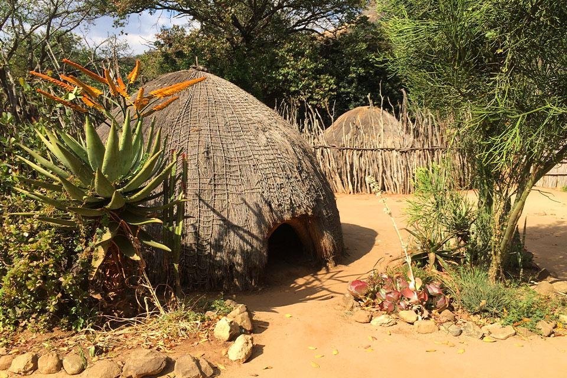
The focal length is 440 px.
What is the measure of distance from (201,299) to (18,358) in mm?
1690

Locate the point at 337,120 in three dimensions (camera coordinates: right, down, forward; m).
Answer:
(1.71, -2.16, 13.84)

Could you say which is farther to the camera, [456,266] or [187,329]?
[456,266]

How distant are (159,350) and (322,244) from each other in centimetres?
279

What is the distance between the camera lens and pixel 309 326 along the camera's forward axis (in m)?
4.06

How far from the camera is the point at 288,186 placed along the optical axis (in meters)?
5.27

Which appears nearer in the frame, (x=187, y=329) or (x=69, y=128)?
(x=187, y=329)

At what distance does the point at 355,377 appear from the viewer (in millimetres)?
3316

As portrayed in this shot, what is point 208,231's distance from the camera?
4.74 meters

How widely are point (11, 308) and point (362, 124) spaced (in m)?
10.6

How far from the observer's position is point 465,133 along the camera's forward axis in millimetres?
4648

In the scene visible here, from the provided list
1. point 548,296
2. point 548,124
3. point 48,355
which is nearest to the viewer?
point 48,355

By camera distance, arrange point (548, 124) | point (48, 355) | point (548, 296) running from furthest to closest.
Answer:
1. point (548, 296)
2. point (548, 124)
3. point (48, 355)

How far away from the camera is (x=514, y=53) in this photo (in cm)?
398

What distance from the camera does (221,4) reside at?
15.6 m

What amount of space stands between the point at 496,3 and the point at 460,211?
7.90 ft

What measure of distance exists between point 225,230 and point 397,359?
2186 millimetres

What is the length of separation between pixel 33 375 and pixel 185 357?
1.10 metres

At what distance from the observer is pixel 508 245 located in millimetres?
4781

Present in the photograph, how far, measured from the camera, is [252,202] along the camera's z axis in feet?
16.3

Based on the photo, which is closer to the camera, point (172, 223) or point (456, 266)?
point (172, 223)

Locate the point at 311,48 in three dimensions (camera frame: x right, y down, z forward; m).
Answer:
(1.12, -5.58, 17.39)

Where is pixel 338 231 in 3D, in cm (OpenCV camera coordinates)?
(76, 59, 602)
